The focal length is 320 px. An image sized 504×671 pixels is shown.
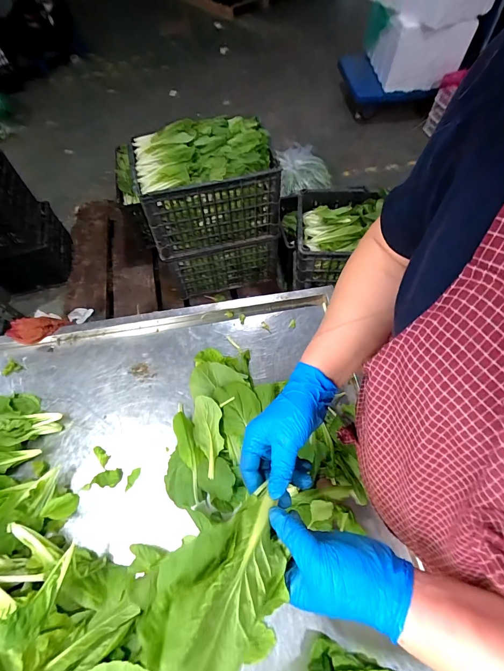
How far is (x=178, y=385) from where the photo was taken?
573 mm

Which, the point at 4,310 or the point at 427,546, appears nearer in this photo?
the point at 427,546

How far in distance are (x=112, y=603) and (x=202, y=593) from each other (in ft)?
0.872

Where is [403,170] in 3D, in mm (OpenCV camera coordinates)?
(896, -978, 1901)

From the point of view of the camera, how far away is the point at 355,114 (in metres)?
2.325

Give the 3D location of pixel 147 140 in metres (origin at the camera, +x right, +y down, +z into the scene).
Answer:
(-0.366, -0.682, 1.124)

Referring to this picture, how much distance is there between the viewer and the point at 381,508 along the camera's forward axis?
0.348 meters

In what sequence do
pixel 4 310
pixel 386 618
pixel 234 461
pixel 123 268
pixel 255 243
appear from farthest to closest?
pixel 123 268, pixel 255 243, pixel 4 310, pixel 234 461, pixel 386 618

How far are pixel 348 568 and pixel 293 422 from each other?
133 millimetres

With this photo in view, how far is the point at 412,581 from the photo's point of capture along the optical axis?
0.270m

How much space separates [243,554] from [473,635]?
0.583 feet

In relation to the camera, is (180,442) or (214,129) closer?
(180,442)

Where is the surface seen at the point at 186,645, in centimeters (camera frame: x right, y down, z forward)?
(-4.6, 21.7, 22.5)

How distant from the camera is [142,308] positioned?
1.530 meters

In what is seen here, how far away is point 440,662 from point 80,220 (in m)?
2.048

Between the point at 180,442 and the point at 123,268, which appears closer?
the point at 180,442

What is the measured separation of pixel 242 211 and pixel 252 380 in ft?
2.470

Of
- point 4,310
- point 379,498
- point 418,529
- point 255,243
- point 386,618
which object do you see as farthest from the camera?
point 255,243

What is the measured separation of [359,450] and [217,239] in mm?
988

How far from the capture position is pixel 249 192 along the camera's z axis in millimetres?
1062

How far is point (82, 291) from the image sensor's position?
1.439 meters

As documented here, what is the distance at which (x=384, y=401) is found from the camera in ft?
0.960

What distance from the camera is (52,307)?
5.418ft
